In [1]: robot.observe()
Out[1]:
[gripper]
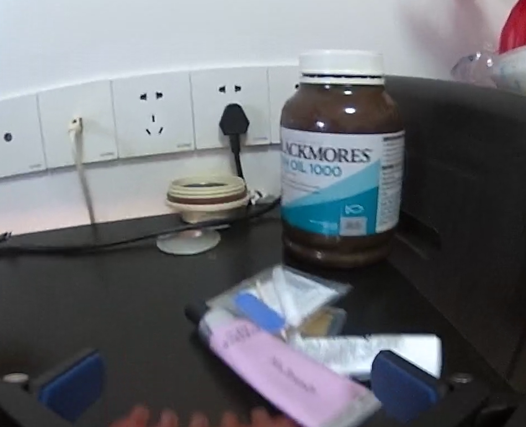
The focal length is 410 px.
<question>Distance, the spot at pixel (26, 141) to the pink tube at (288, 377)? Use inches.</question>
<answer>About 15.1 in apart.</answer>
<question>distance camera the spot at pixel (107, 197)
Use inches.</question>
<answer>About 17.3 in from the camera.</answer>
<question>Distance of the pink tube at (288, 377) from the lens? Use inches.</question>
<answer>About 7.2 in.</answer>
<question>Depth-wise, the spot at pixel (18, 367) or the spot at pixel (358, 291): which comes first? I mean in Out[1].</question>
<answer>It's the spot at pixel (18, 367).</answer>
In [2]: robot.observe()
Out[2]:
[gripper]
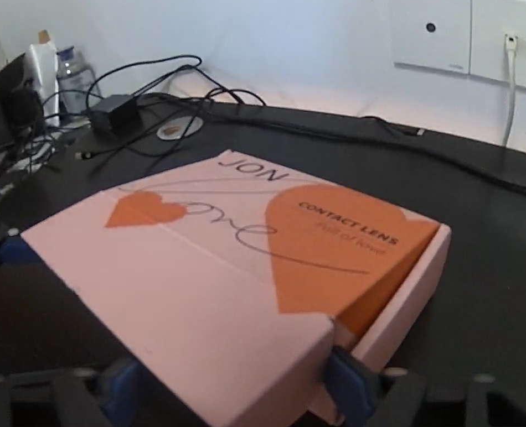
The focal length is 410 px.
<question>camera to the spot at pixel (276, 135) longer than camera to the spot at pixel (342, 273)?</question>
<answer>yes</answer>
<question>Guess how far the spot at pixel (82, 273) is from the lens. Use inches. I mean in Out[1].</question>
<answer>Somewhere near 12.7 in.</answer>
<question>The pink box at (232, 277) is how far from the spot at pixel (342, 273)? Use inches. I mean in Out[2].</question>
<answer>Estimated: 1.6 in.</answer>
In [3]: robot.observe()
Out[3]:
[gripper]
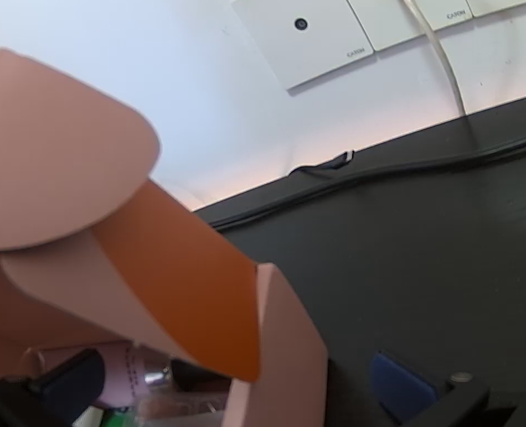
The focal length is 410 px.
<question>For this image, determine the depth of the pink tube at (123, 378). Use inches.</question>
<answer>6.9 in from the camera.</answer>
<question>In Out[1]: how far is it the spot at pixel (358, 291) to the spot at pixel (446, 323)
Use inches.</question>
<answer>Looks like 2.7 in.</answer>
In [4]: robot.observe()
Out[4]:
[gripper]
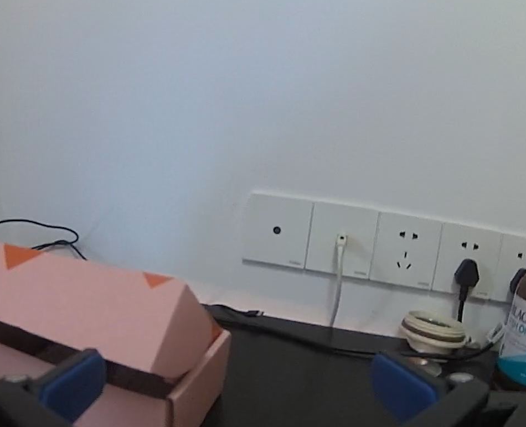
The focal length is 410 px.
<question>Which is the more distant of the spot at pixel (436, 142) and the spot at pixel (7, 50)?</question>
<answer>The spot at pixel (7, 50) is further away.</answer>
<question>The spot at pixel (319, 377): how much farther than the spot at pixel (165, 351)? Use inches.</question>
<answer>Roughly 7.0 in.</answer>
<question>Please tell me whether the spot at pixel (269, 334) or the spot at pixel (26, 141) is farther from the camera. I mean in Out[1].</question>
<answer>The spot at pixel (26, 141) is further.</answer>
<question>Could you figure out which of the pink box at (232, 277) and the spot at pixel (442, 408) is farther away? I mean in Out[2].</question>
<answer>The pink box at (232, 277) sits farther back.</answer>
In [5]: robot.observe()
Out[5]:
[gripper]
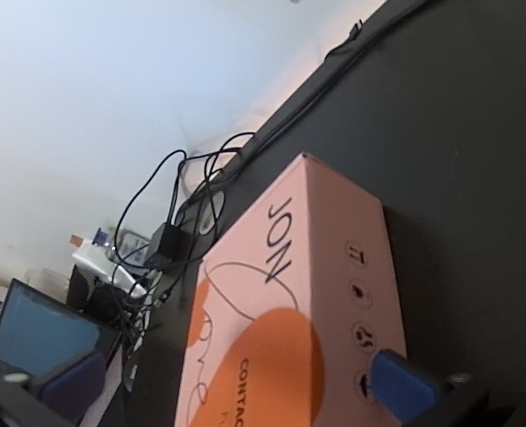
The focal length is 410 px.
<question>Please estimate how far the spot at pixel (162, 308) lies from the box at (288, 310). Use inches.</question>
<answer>Roughly 16.2 in in a straight line.</answer>
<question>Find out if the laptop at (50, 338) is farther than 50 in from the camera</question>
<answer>no</answer>
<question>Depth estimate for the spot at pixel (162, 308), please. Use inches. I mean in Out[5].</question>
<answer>Roughly 20.9 in.</answer>
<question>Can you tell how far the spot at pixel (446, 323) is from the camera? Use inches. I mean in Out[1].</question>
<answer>Looks like 9.6 in.</answer>
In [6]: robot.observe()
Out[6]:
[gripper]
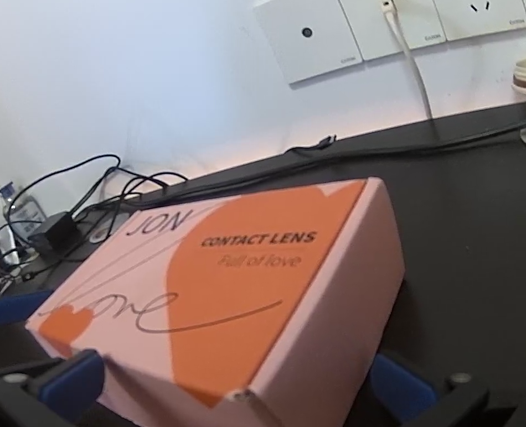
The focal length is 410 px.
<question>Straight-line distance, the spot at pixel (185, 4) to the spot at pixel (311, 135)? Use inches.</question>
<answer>roughly 8.0 in</answer>
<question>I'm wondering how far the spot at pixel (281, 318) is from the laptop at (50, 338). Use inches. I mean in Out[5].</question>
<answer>That's roughly 27.2 in.</answer>
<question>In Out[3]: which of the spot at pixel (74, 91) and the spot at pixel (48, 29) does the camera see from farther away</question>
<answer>It's the spot at pixel (48, 29).</answer>
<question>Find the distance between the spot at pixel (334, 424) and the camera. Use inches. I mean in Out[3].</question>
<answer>5.6 in.</answer>
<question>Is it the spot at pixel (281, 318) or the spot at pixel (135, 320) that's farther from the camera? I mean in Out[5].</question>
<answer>The spot at pixel (135, 320) sits farther back.</answer>
